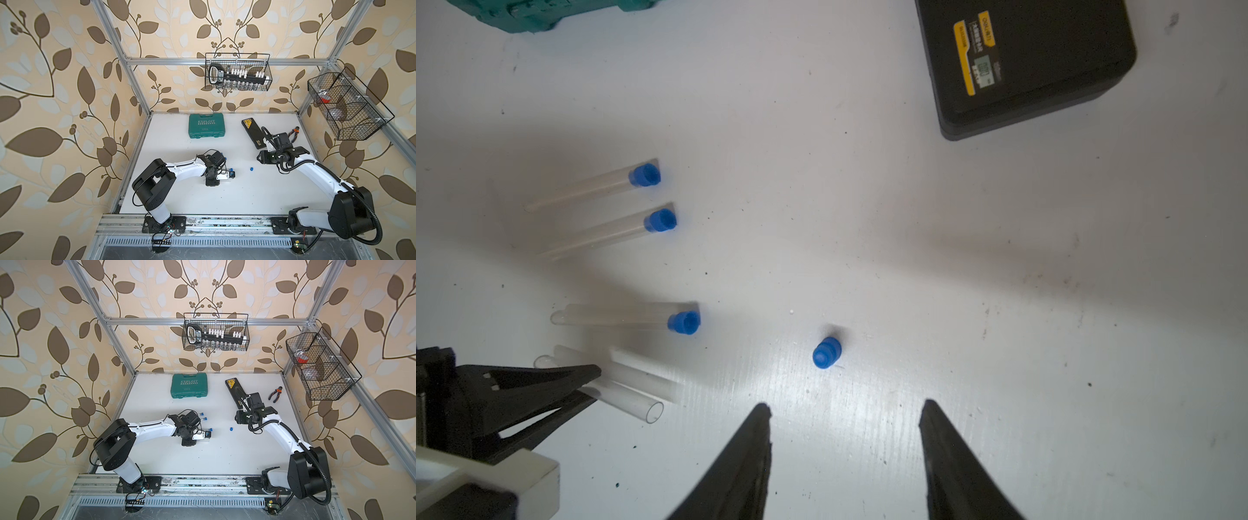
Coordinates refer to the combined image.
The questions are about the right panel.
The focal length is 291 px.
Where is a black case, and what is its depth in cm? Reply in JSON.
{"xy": [1038, 62], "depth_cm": 14.8}
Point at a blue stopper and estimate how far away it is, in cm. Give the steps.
Position in the image: (684, 322)
Endpoints: (667, 322), (700, 322)
Size in pixels = 700 − 667 = 33 px
Physical size ≈ 2.4 cm
Distance from the camera = focal length × physical size / size in pixels = 291 × 2.4 / 33 = 21.2 cm
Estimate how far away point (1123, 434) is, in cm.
15.8
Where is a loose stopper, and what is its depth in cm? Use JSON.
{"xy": [826, 353], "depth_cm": 18.7}
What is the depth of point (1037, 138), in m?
0.170
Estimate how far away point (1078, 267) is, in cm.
16.4
